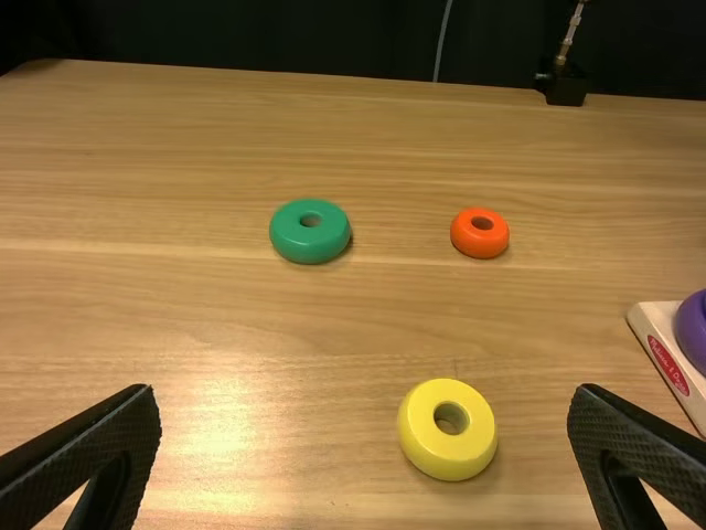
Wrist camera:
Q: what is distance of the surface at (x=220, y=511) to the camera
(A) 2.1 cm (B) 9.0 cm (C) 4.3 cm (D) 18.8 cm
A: D
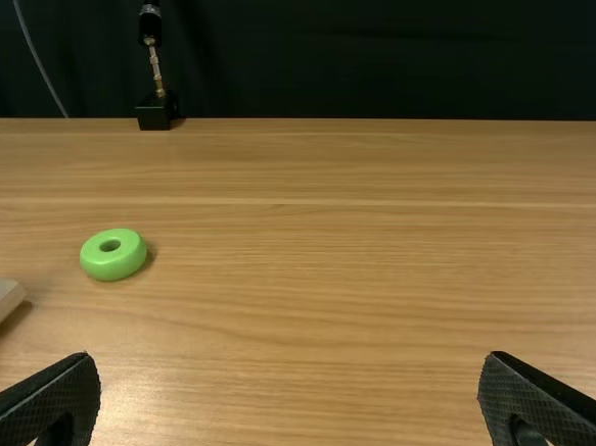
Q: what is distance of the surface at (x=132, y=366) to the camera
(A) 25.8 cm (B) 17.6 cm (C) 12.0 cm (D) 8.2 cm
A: A
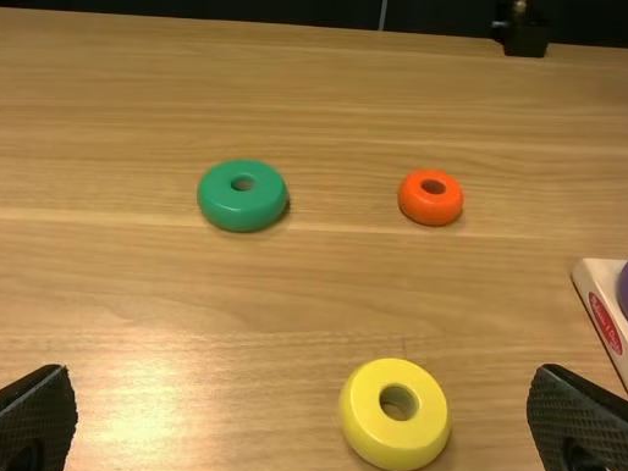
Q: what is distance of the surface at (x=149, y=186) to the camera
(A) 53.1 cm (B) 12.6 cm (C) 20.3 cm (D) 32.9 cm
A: D
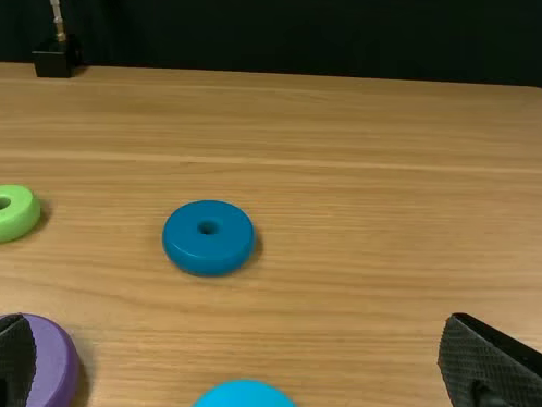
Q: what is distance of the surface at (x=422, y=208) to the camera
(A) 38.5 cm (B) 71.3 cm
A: A
